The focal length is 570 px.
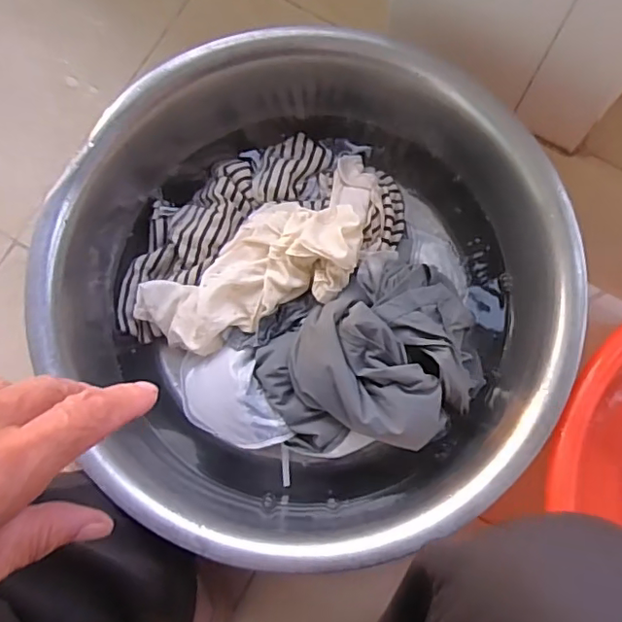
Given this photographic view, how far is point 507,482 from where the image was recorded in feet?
1.790

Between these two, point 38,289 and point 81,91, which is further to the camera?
point 81,91

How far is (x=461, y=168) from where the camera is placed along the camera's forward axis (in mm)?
690

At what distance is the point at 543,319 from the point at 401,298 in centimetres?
15.2

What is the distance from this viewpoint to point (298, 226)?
25.19 inches

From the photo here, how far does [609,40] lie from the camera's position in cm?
58.0

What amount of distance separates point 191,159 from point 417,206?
11.81 inches

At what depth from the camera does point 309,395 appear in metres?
0.609

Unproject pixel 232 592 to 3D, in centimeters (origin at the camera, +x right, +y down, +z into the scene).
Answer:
(-9.1, 33.0, 66.8)

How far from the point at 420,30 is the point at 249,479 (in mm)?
613

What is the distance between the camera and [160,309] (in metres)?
0.677

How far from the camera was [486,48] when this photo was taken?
720 mm

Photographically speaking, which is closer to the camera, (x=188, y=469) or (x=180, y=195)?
(x=188, y=469)

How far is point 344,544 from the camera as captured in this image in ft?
1.756

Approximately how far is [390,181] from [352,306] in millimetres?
210

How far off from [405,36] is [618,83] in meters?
0.266

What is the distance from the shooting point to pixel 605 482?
27.54 inches

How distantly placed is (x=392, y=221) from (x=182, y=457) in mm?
377

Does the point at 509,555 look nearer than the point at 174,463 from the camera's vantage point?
Yes

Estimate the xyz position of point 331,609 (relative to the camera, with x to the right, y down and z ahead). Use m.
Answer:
(0.026, 0.365, 0.694)

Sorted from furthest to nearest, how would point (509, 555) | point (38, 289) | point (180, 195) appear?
point (180, 195) → point (38, 289) → point (509, 555)

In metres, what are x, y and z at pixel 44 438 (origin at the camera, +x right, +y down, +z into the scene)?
(-0.098, 0.047, 0.210)

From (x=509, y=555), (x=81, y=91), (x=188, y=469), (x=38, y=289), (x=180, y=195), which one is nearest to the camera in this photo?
(x=509, y=555)
